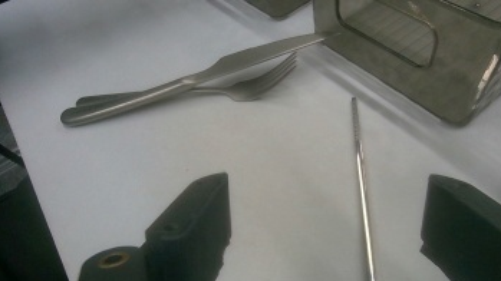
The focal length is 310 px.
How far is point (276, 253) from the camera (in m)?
0.176
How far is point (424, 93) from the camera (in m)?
0.211
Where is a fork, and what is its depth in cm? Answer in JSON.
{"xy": [244, 91], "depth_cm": 24.9}
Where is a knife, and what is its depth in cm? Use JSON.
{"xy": [82, 115], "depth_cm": 24.6}
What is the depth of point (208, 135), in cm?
22.9
